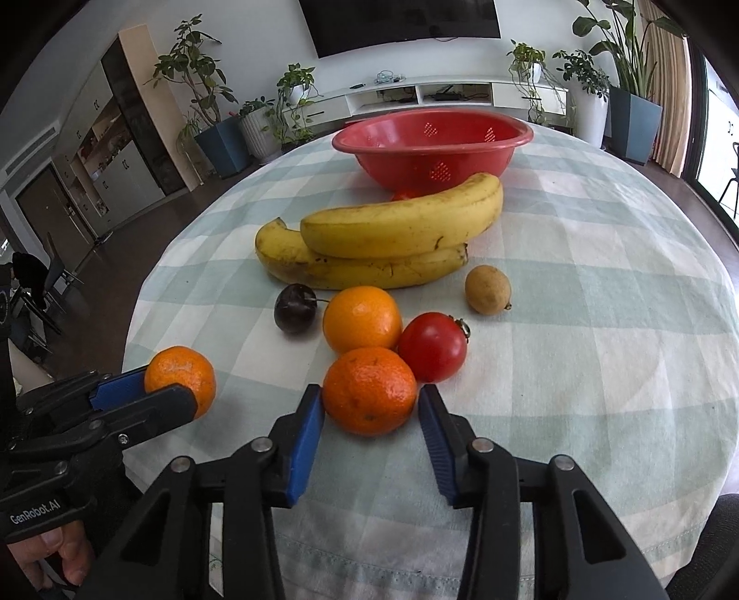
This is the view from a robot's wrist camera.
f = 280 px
Q1. Pushed sideways the short way to the frame's border, which border does the green-and-white checked cloth at pixel <609, 365> hit, right or left?
A1. right

Q2. Is it correct to say that the curved banana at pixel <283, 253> sits farther from the camera than the red tomato at pixel <432, 345>?
A2. yes

Q3. Reading the objects left to right like words in a sentence, does the curved banana come before or after the red tomato at pixel <432, 345>?
A3. before

Q4. Measuring how far the red tomato at pixel <432, 345> is from the curved banana, with the tape's end hooked on the curved banana, which way does the tape run across the photo: left or right?
A4. right

Q5. Suppose a cable pulls the curved banana and the orange at pixel <368, 394> toward the lens at the same speed. Does the orange at pixel <368, 394> arrive first?
A5. yes

